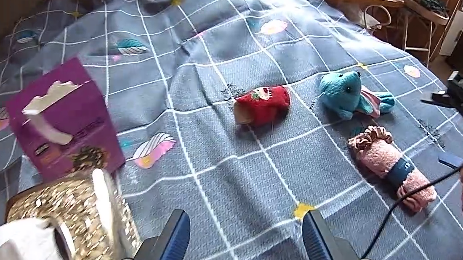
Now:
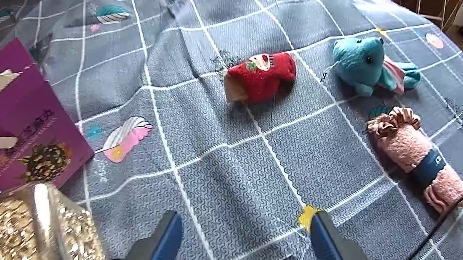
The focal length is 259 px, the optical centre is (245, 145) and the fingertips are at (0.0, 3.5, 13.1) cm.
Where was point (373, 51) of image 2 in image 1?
[352, 82]
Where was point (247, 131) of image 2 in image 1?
[251, 147]
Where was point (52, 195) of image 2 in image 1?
[107, 179]
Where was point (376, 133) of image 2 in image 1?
[354, 148]
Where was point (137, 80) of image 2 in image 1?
[160, 104]
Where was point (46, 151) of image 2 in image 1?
[90, 152]
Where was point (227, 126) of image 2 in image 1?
[236, 143]
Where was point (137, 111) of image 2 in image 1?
[164, 129]
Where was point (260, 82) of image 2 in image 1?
[262, 109]
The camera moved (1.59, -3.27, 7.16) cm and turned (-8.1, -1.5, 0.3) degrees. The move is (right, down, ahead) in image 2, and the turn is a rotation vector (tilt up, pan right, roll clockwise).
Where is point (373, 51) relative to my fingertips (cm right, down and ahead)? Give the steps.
Match in image 1: (352, 82)
Lens distortion: too large to triangulate
Estimated depth ~ 28.1 cm
Right of the camera ~ 16.2 cm
Down from the camera ~ -11.9 cm
From the fingertips = (right, down, depth) - fingertips = (16.2, -11.9, 28.1) - (0.0, 3.5, 13.1) = (16.2, -15.4, 15.0) cm
Would closing now pinch that exact spot? no
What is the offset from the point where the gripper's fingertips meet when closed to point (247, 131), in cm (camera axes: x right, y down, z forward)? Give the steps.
Match in image 1: (251, 147)
Lens distortion: small
Corrected for the turn = (251, 147) rotated by (8.1, 1.5, -0.3) degrees = (258, 110)
Disparity in y = 110 - 131 = -21 px
Pixels from centre = 110 - 145 = -35 px
Depth = (focal length * move down - pixels from centre * move ahead) / disparity = (259 * (-3.27) - (-35) * 7.16) / (-21) = (-846.93 - (-250.6)) / (-21) = -596.33 / (-21) = 28.4 cm
Right of the camera = (x - centre x) * depth / focal length = (247 - 245) * 28.4 / 259 = 0.2 cm
Down from the camera = (y - centre y) * depth / focal length = (131 - 145) * 28.4 / 259 = -1.5 cm
From the fingertips = (right, down, depth) - fingertips = (0.2, -1.5, 28.4) - (0.0, 3.5, 13.1) = (0.2, -5.0, 15.3) cm
Would closing now pinch that exact spot? no
